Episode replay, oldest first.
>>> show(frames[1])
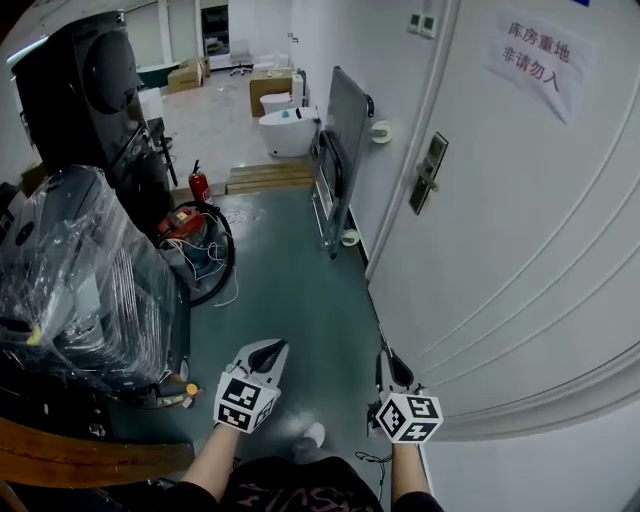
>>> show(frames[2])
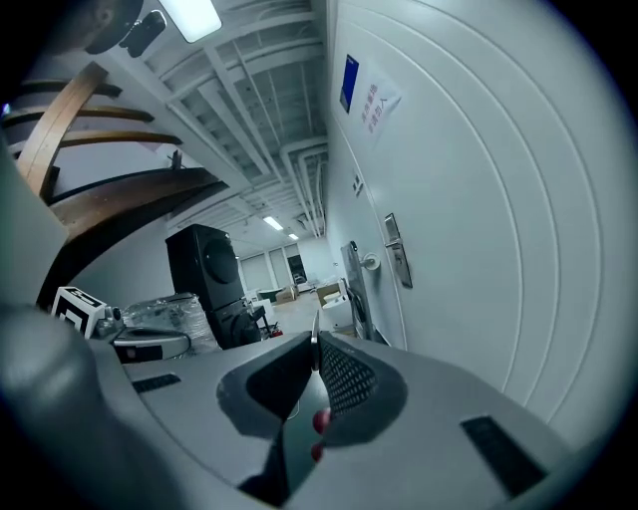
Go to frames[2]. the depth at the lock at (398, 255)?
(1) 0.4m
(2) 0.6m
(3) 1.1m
2
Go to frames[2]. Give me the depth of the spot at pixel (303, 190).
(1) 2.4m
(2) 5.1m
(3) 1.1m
1
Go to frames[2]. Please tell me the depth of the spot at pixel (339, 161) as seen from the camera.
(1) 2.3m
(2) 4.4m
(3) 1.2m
3
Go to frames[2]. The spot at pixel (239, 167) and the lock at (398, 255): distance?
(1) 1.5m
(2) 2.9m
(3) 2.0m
3
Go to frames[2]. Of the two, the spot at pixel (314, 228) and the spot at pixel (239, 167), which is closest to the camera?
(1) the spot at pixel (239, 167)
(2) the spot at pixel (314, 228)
1
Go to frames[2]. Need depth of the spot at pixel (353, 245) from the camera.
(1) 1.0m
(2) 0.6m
1
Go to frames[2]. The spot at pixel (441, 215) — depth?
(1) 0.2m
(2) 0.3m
2
